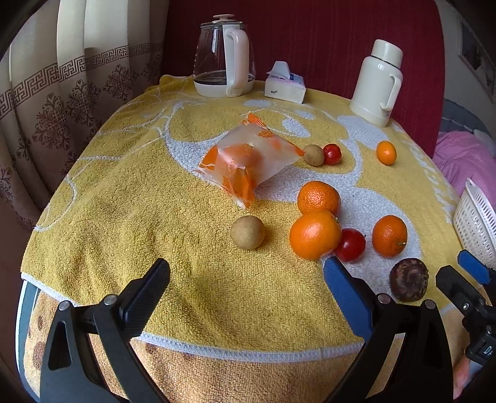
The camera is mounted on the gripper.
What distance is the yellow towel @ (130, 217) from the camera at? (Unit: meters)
~0.156 meters

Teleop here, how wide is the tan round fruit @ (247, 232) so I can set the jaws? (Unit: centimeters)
~2.6 centimeters

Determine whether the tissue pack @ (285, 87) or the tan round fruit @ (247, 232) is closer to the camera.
The tan round fruit

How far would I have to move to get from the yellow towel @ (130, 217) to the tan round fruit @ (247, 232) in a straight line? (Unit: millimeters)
~112 millimeters

